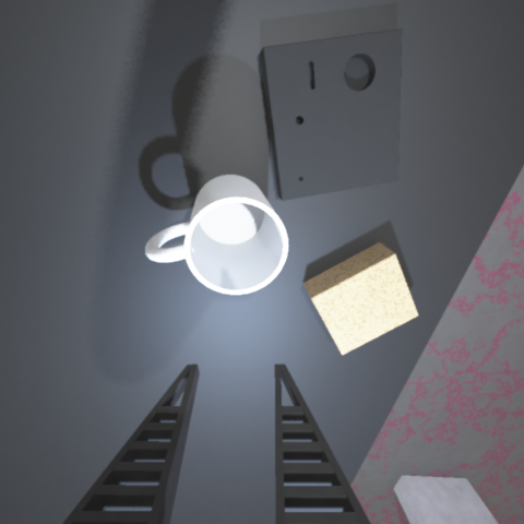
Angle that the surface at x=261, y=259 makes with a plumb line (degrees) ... 0°
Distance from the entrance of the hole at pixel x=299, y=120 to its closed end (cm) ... 1.2 cm
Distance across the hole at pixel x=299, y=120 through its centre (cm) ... 0.7 cm
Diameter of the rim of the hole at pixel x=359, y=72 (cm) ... 2.7 cm
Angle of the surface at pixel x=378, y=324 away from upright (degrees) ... 90°
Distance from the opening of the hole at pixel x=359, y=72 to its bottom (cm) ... 1.1 cm
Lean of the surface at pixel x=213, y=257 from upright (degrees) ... 0°
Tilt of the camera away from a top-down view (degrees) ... 24°
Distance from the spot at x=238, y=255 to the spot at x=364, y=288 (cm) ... 13.5 cm
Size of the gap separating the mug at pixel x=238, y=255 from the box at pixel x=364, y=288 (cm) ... 7.7 cm
